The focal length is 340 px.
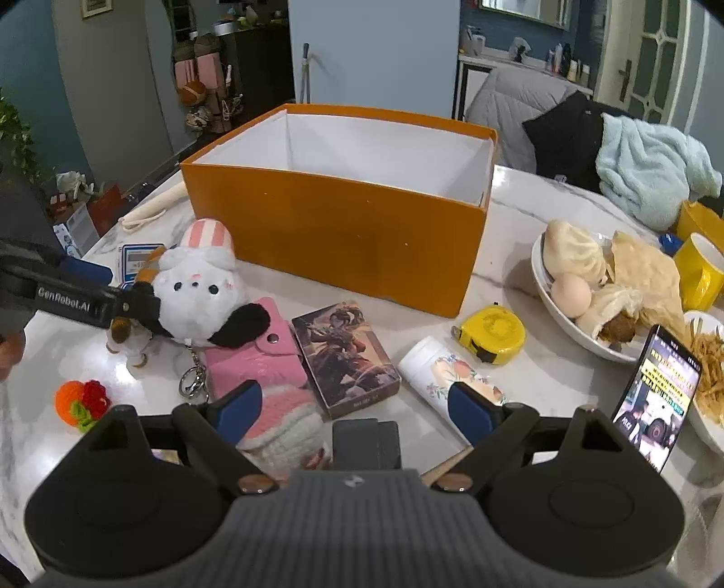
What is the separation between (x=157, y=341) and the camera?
287 millimetres

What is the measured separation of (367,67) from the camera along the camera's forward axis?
1.506m

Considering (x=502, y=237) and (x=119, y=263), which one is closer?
(x=119, y=263)

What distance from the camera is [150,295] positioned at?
0.220 meters

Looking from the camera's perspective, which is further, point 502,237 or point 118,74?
point 118,74

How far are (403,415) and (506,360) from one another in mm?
99

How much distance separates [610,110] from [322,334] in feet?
2.688

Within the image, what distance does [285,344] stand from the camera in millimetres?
261

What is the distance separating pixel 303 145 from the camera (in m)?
0.457

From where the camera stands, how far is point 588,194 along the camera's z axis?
487 mm

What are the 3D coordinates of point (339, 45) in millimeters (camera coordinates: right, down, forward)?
(-94, -1398, 1428)

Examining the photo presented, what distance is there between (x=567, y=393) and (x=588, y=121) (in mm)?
575

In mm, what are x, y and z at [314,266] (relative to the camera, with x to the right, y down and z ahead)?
(-41, -37, 319)

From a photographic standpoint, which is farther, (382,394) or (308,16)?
(308,16)

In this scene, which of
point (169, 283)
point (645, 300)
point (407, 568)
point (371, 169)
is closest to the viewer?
point (407, 568)

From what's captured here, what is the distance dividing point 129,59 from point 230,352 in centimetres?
258.0

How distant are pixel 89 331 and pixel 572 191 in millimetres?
744

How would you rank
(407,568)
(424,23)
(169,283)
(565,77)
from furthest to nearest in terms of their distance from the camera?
(565,77), (424,23), (169,283), (407,568)

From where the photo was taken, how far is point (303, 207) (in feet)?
0.895

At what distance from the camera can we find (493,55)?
1.595m

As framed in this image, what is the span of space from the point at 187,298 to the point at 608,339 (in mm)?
353

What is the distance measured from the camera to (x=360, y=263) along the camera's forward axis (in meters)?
0.293

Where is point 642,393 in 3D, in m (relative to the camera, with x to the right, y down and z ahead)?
(0.227, 0.071, 0.191)
